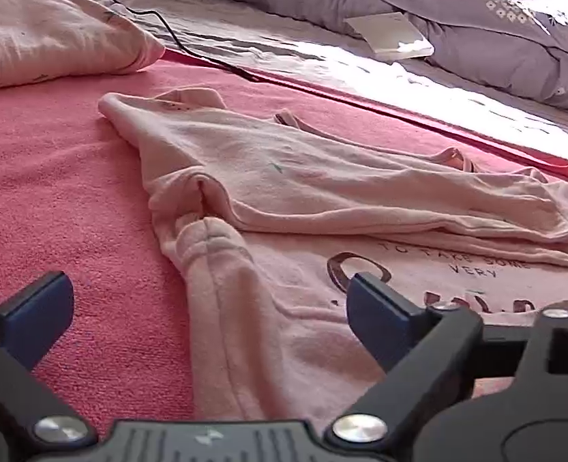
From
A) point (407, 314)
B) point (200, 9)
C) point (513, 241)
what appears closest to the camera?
point (407, 314)

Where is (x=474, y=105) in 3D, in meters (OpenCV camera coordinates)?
(0.334, -0.204, 0.817)

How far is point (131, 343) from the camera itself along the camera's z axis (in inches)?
6.35

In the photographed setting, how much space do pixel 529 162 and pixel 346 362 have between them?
0.52 meters

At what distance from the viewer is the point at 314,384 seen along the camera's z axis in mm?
162

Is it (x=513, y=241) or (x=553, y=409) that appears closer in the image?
(x=553, y=409)

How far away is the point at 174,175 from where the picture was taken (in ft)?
0.73

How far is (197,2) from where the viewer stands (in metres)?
0.88

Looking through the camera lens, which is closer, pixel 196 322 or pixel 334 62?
pixel 196 322

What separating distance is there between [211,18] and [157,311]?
724mm

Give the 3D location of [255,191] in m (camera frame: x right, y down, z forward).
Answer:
(-0.014, -0.020, 0.257)

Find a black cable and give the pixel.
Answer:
(181, 46)

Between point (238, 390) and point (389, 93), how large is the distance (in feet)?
1.94

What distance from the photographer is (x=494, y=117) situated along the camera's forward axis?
786mm

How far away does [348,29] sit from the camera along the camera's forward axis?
0.99m

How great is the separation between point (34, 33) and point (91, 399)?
1.050 feet

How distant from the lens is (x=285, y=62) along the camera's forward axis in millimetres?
646

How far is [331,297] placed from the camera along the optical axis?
21.1 centimetres
